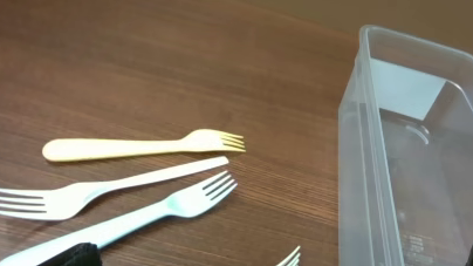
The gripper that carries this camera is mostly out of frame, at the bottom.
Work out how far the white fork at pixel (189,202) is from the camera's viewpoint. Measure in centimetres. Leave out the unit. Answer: 28.6
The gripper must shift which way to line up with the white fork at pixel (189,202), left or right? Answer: left
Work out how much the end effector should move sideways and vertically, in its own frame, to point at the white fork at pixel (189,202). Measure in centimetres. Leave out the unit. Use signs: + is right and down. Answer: [-7.2, 10.4]
